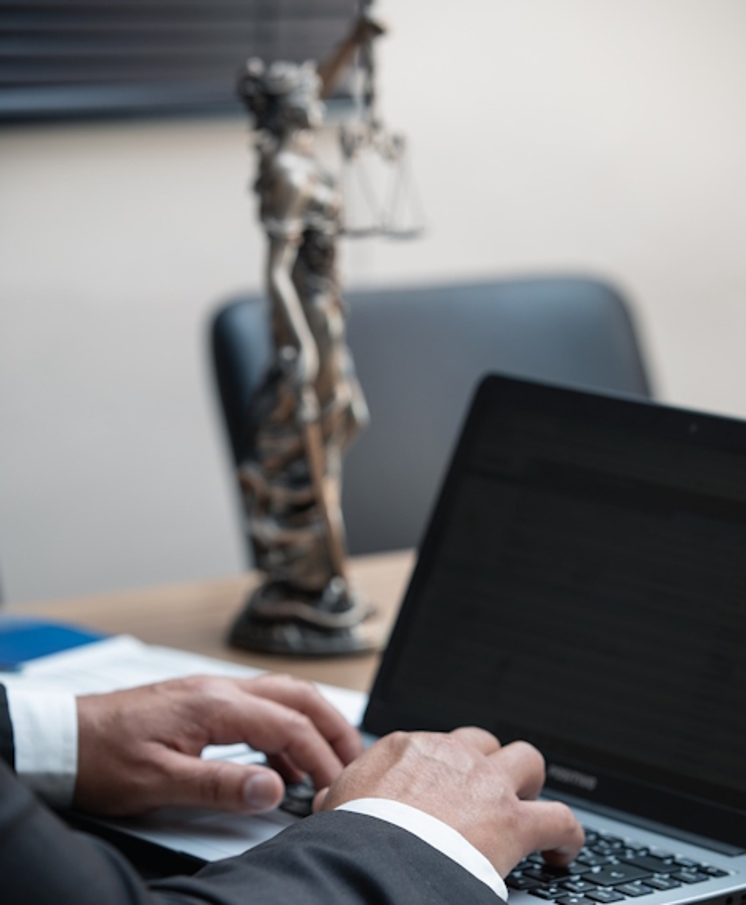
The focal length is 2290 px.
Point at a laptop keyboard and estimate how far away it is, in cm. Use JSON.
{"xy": [608, 872], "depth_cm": 108.0}
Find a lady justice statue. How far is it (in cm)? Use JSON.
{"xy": [302, 377], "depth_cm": 144.9}
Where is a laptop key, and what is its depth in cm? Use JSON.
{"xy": [616, 874], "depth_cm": 107.8}
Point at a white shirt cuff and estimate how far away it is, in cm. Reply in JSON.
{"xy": [432, 837], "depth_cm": 101.8}
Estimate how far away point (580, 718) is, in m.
1.192
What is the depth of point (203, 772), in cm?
114.5
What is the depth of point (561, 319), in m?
1.991
